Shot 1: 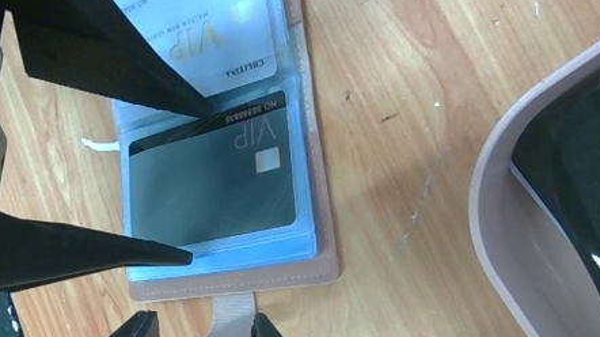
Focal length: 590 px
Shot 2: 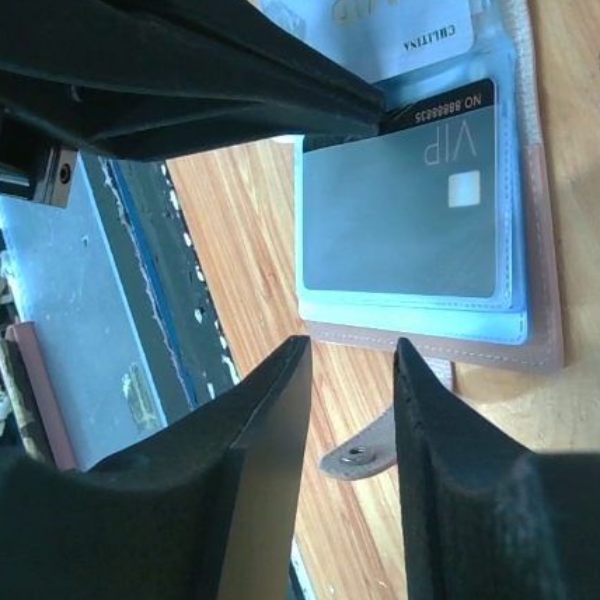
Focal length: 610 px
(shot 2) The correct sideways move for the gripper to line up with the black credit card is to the right.
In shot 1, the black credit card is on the left.
